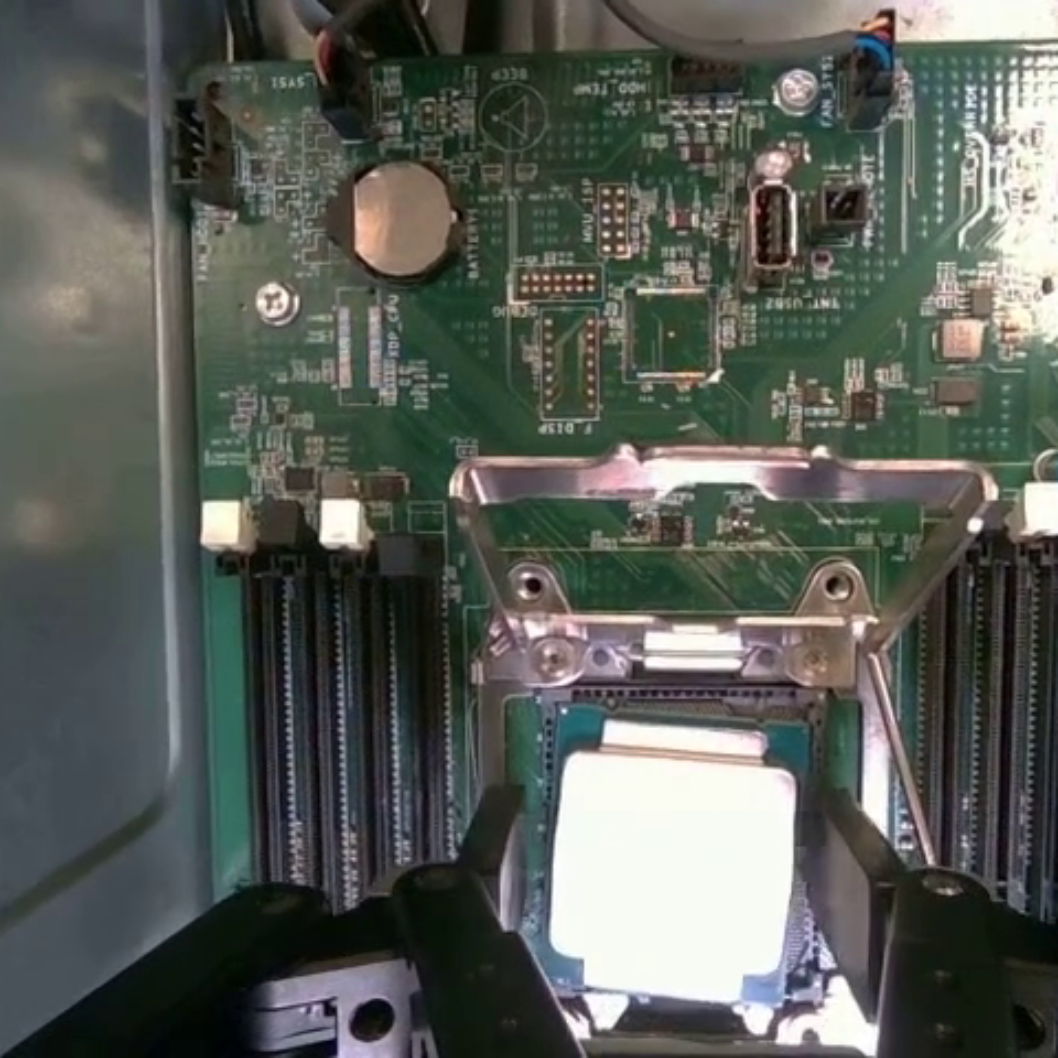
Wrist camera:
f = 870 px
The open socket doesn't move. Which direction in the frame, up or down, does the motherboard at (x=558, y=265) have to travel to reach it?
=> down
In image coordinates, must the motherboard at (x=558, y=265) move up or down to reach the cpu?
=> down
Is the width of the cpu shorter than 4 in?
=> yes
